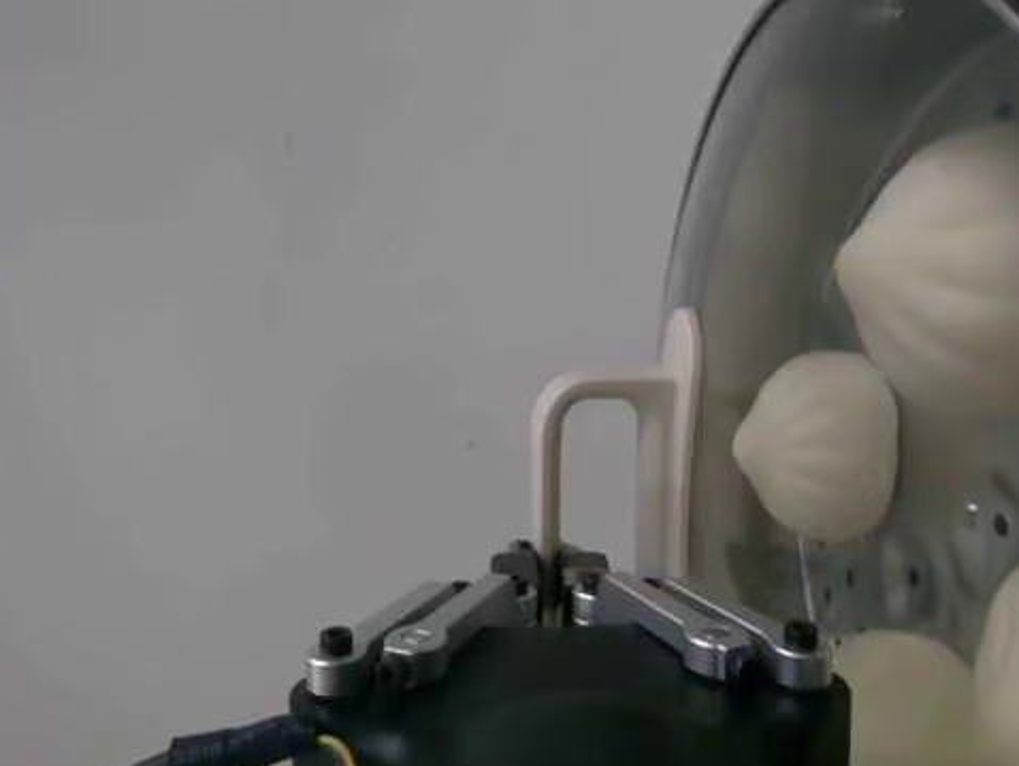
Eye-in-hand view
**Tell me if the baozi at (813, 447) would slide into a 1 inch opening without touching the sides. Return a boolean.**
false

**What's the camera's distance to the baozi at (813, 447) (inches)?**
The camera is 10.3 inches from the baozi at (813, 447).

